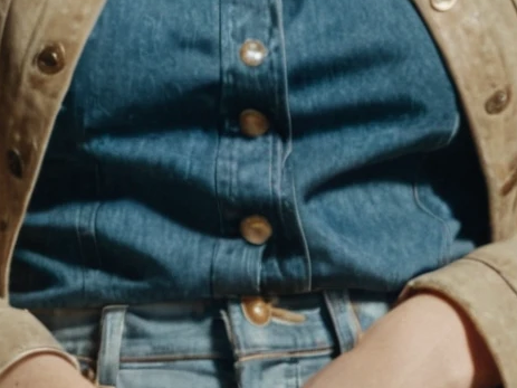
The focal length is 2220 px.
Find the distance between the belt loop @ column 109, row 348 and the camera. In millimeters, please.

1263 mm

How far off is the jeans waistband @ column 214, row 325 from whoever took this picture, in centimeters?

125.9 cm

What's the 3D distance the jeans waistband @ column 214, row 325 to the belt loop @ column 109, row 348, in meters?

0.062 m

